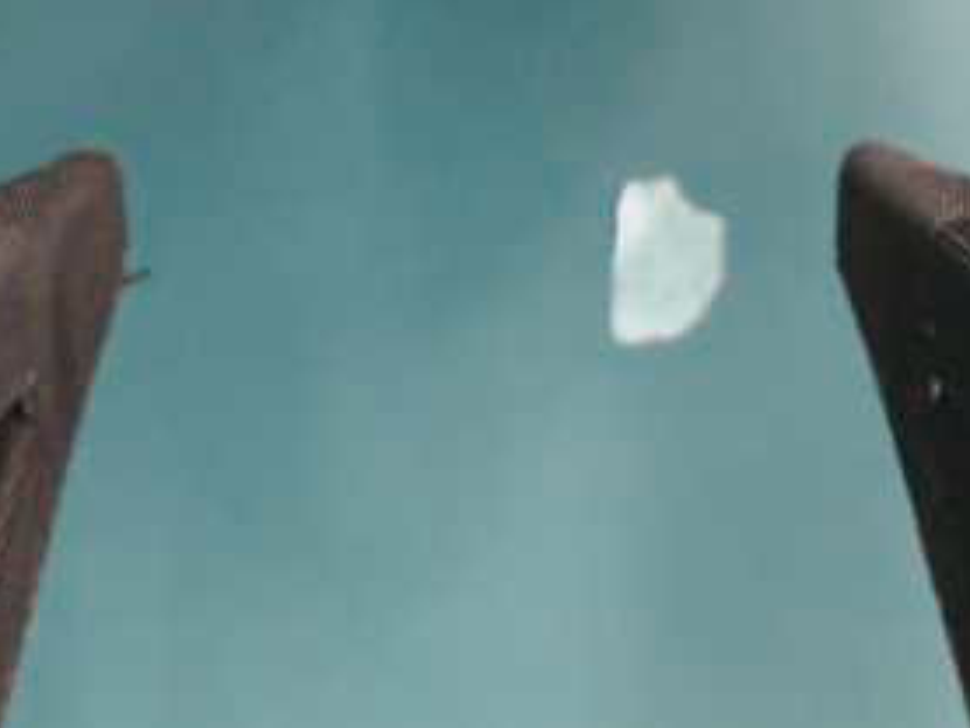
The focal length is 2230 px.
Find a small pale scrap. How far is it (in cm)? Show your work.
Pixel: (670, 246)
Opposite edges: (665, 340), (674, 179)
Span in pixels = sqrt((674 - 665)**2 + (340 - 179)**2) = 161 px
True span ~ 1.8 cm
Distance = focal length * true span / span in pixels = 2230 * 1.8 / 161 = 24.9 cm
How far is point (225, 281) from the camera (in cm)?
24.5
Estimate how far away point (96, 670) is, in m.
0.235
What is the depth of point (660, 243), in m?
0.245
